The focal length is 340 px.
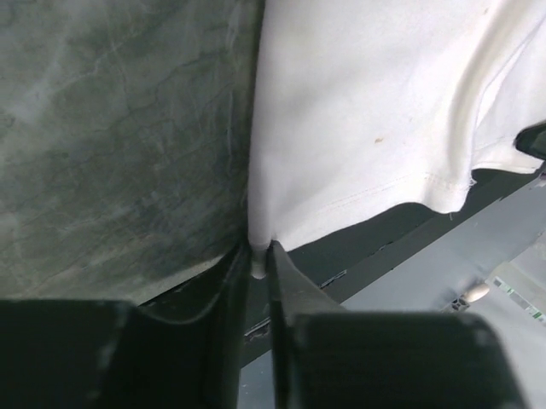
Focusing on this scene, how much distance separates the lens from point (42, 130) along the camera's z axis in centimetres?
7.9

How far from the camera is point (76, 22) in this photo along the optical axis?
0.069m

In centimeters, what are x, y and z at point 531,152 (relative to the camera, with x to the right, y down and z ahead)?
(17.0, -3.6, 21.6)

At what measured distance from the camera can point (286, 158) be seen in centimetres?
12.6

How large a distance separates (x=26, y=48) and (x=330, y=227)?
0.457ft

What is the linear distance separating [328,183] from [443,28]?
2.91 inches

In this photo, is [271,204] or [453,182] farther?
[453,182]

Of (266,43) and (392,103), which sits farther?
(392,103)

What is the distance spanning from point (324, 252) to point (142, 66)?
0.465 ft

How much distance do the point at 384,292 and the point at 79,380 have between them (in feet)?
1.053

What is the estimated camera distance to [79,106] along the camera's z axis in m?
0.080

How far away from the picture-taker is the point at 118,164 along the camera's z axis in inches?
3.73

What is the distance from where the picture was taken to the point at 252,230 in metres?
0.140

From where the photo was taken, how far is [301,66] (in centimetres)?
10.4

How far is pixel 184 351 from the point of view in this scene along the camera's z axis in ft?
0.191

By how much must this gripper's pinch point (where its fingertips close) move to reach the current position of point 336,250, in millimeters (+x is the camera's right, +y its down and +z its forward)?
(44, 8, 50)

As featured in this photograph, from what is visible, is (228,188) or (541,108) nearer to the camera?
(228,188)

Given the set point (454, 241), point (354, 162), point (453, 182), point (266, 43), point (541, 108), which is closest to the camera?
point (266, 43)

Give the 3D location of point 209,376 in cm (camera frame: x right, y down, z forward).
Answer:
(-1.5, 4.0, 7.9)

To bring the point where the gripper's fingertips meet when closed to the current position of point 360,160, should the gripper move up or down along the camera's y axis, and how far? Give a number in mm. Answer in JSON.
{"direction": "up", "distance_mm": 39}

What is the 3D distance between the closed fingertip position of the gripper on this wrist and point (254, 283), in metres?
0.034

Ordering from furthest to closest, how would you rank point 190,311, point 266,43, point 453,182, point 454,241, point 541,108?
point 454,241, point 541,108, point 453,182, point 266,43, point 190,311

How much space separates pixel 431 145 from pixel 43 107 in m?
0.165

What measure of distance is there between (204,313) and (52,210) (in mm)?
56

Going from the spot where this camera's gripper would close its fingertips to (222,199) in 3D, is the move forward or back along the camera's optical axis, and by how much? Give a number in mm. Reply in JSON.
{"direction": "back", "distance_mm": 22}

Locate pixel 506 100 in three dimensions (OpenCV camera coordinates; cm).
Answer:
(13.3, -6.0, 18.7)

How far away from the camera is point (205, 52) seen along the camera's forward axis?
0.287 ft
